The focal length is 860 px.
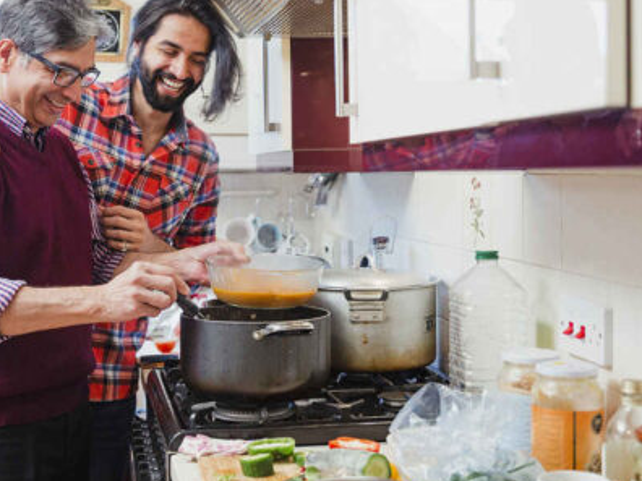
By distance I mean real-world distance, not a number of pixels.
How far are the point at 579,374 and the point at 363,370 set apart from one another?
2.33ft

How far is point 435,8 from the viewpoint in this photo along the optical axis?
40.1 inches

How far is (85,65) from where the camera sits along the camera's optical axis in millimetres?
1698

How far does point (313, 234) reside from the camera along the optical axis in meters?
3.72

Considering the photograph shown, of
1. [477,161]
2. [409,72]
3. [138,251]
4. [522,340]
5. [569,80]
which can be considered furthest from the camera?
[138,251]

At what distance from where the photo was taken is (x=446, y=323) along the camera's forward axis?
6.66 feet

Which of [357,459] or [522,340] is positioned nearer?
[357,459]

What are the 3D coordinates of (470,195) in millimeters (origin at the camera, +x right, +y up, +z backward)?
(330, 100, -1915)

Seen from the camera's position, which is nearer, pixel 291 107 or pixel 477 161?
pixel 477 161

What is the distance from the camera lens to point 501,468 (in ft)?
3.84

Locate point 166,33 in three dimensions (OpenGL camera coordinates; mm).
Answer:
(-373, 499, -2050)

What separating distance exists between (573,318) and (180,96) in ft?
3.67

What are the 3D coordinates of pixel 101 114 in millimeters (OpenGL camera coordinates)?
(-553, 318, -2141)

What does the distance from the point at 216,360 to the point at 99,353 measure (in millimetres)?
739

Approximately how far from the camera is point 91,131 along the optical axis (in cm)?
213

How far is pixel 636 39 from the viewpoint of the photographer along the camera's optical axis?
26.4 inches

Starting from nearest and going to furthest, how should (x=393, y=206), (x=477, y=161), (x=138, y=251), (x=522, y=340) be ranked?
1. (x=477, y=161)
2. (x=522, y=340)
3. (x=138, y=251)
4. (x=393, y=206)

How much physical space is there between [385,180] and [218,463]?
139 centimetres

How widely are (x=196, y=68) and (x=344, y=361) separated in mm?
802

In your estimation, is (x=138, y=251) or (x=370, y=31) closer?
(x=370, y=31)

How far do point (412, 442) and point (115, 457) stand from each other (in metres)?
1.13

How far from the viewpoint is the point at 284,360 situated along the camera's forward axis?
1.59 meters

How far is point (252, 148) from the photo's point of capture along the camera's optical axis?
285 cm
